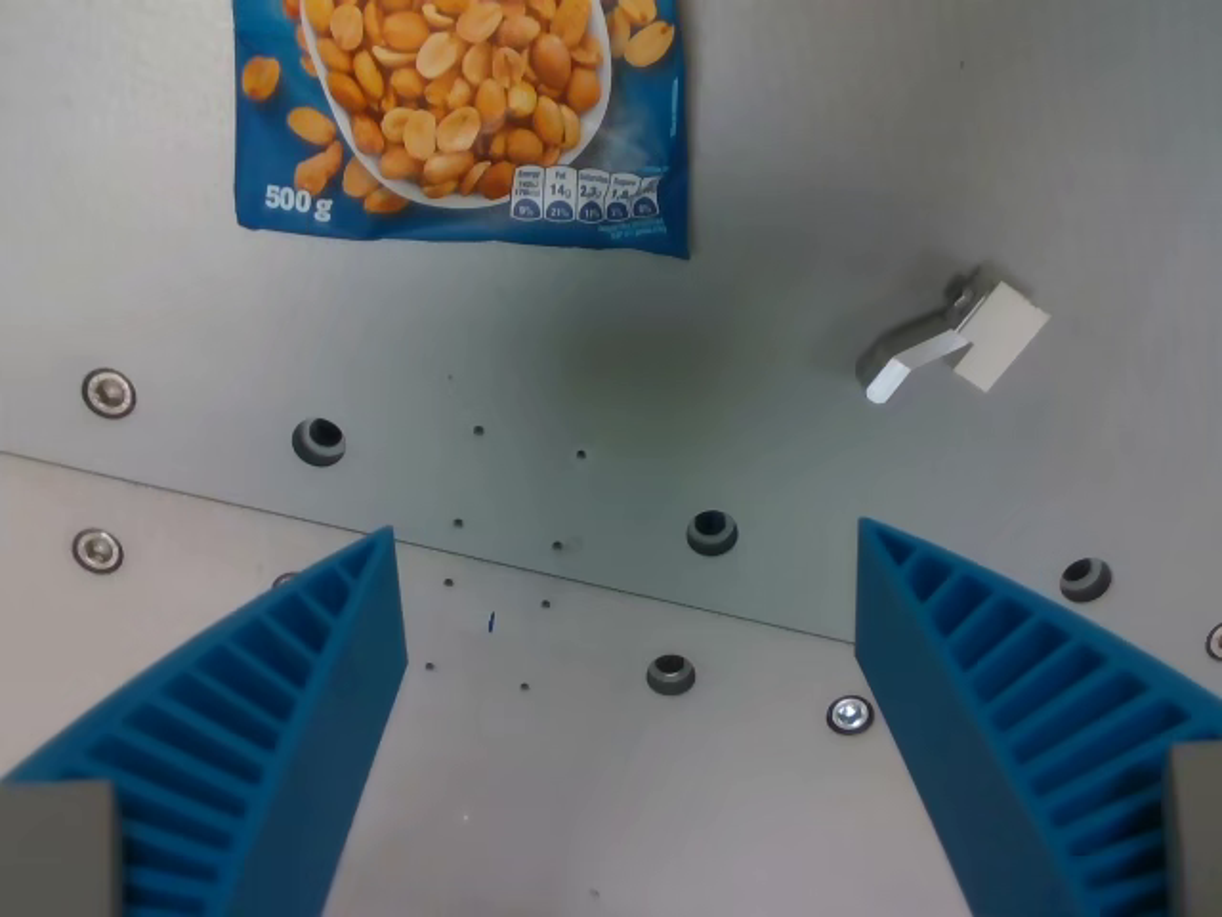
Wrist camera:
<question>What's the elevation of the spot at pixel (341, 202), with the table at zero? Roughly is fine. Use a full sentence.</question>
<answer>The spot at pixel (341, 202) is 2 cm above the table.</answer>
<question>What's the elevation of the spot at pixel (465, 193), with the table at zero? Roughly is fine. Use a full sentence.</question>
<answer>Measured up from the table, the spot at pixel (465, 193) is at 2 cm.</answer>
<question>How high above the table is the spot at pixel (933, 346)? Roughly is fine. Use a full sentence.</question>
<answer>Measured up from the table, the spot at pixel (933, 346) is at 2 cm.</answer>
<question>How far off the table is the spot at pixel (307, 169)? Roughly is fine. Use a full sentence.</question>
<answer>The spot at pixel (307, 169) is 2 cm above the table.</answer>
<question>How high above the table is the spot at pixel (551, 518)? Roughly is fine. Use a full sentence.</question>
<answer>Measured up from the table, the spot at pixel (551, 518) is at 0 cm.</answer>
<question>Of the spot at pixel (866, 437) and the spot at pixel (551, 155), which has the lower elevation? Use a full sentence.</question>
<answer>The one that's lower is the spot at pixel (866, 437).</answer>
